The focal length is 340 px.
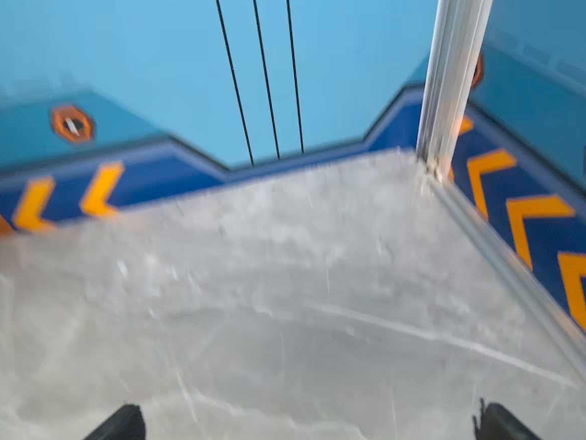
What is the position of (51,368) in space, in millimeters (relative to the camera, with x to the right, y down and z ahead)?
(-218, 126, 318)

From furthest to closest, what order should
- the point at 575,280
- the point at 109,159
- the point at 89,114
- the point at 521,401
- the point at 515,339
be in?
the point at 109,159
the point at 89,114
the point at 575,280
the point at 515,339
the point at 521,401

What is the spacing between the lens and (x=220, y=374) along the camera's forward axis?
0.966 feet

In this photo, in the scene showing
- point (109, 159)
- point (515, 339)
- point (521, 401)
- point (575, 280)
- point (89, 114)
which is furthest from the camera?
point (109, 159)

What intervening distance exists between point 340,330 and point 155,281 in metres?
0.204

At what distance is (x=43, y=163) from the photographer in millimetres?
422

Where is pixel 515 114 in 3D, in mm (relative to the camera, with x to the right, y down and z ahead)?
(243, -107, 361)

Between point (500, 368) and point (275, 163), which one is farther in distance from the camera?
point (275, 163)

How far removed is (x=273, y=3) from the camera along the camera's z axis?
1.199ft

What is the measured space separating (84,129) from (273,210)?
23.3 cm

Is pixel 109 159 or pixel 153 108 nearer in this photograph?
pixel 153 108

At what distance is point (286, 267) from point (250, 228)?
7.6cm

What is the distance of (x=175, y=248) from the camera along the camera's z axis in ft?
1.327

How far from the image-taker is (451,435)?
241 mm

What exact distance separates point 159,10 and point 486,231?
44.2 centimetres

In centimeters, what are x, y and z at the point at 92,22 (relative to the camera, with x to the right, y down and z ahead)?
(-19.4, -17.9, 34.6)

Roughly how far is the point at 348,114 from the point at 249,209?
0.596 ft

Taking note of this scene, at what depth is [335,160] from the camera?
1.615 ft

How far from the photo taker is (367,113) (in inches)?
18.53

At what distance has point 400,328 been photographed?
0.993 feet

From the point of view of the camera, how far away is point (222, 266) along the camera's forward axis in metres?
0.377

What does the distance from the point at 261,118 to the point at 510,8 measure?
292 mm

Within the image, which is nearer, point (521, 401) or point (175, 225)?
point (521, 401)
